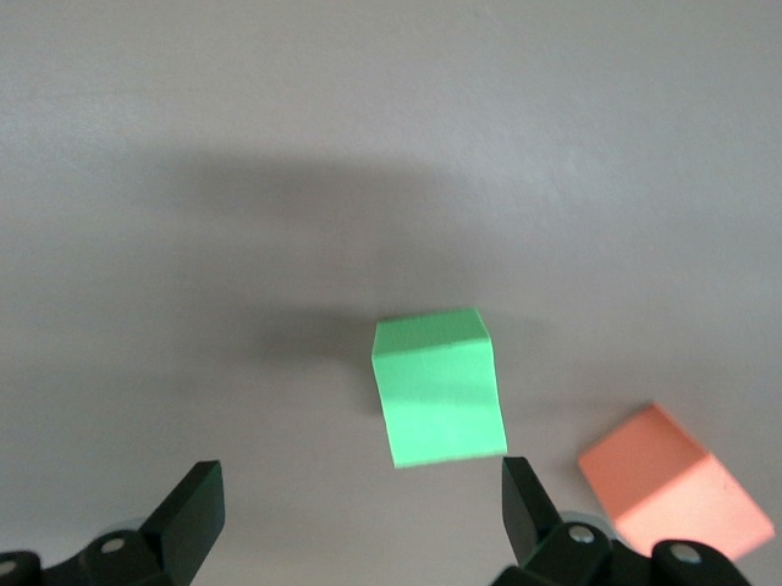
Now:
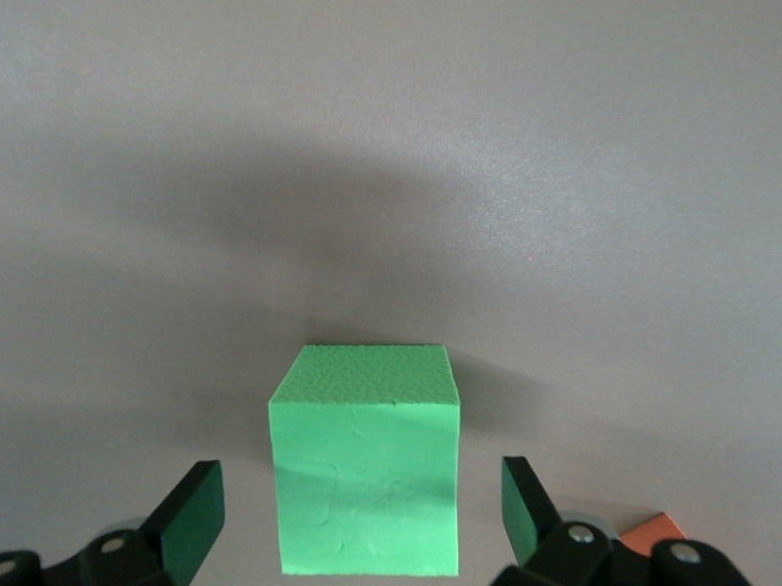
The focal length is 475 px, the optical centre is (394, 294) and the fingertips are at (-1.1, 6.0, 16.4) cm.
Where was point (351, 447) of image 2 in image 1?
[426, 377]
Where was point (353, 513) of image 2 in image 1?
[435, 418]
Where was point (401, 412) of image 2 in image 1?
[454, 352]
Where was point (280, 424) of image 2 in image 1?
[380, 368]
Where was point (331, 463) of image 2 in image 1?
[415, 389]
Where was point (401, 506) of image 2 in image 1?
[464, 409]
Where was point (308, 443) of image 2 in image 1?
[399, 378]
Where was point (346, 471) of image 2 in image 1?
[426, 393]
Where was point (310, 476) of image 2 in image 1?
[404, 399]
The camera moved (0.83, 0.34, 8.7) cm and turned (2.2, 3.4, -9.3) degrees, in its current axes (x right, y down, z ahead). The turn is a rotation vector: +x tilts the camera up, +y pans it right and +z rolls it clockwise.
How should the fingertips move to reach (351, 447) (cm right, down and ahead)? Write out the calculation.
Same point in image 1: (426, 377)
Lens distortion: small
Without the rotation = (426, 377) rotated by (-2.2, -3.4, 9.3) degrees = (383, 398)
Disparity in y = 398 - 447 = -49 px
Pixels from centre = 398 - 294 = 104 px
Depth = (focal length * move down - pixels from centre * move ahead) / disparity = (475 * 0.34 - 104 * 8.7) / (-49) = (161.5 - 904.8) / (-49) = -743.3 / (-49) = 15.2 cm
Right of the camera = (x - centre x) * depth / focal length = (351 - 394) * 15.2 / 475 = -1.4 cm
Down from the camera = (y - centre y) * depth / focal length = (447 - 294) * 15.2 / 475 = 4.9 cm
From the fingertips = (right, down, depth) - fingertips = (-1.4, 4.9, 15.2) - (-1.1, 6.0, 16.4) = (-0.3, -1.1, -1.2) cm
Between the fingers? maybe
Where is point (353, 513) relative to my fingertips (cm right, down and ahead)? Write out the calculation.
Same point in image 1: (435, 418)
Lens distortion: small
Without the rotation = (435, 418) rotated by (-2.2, -3.4, 9.3) degrees = (385, 440)
Disparity in y = 440 - 513 = -73 px
Pixels from centre = 440 - 294 = 146 px
Depth = (focal length * move down - pixels from centre * move ahead) / disparity = (475 * 0.34 - 146 * 8.7) / (-73) = (161.5 - 1270.2) / (-73) = -1108.7 / (-73) = 15.2 cm
Right of the camera = (x - centre x) * depth / focal length = (353 - 394) * 15.2 / 475 = -1.3 cm
Down from the camera = (y - centre y) * depth / focal length = (513 - 294) * 15.2 / 475 = 7.0 cm
From the fingertips = (right, down, depth) - fingertips = (-1.3, 7.0, 15.2) - (-1.1, 6.0, 16.4) = (-0.2, 1.0, -1.2) cm
Between the fingers? yes
